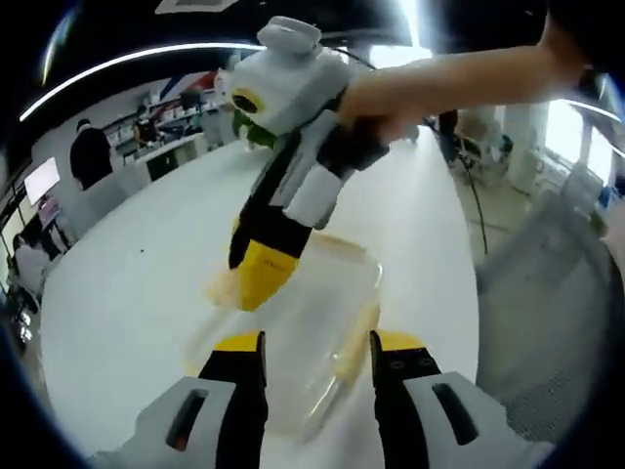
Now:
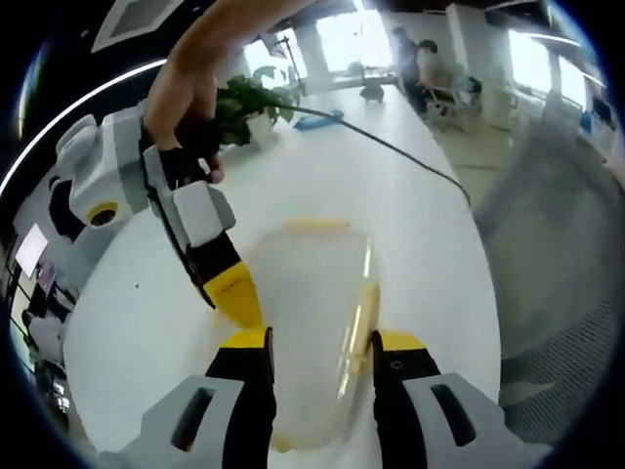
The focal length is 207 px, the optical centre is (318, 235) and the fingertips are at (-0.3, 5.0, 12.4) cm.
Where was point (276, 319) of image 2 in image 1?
[274, 322]
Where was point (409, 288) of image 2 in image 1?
[406, 318]
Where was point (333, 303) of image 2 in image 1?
[335, 315]
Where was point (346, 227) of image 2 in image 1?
[362, 252]
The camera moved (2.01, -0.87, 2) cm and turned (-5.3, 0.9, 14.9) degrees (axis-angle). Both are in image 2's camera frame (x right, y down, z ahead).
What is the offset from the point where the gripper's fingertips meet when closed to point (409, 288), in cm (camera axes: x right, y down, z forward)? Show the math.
Same point in image 1: (406, 318)
Lens distortion: too large to triangulate
Depth ≈ 19.2 cm
Right of the camera ≈ 9.3 cm
Down from the camera ≈ 5.4 cm
Offset = (right, down, depth) - fingertips = (9.3, 5.4, 19.2) - (-0.3, 5.0, 12.4) = (9.6, 0.4, 6.8) cm
Between the fingers? no
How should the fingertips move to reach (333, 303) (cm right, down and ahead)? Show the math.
Same point in image 1: (335, 315)
Lens distortion: too large to triangulate
Depth ≈ 20.4 cm
Right of the camera ≈ 1.5 cm
Down from the camera ≈ 6.9 cm
Offset = (right, down, depth) - fingertips = (1.5, 6.9, 20.4) - (-0.3, 5.0, 12.4) = (1.8, 1.9, 8.0) cm
Between the fingers? no
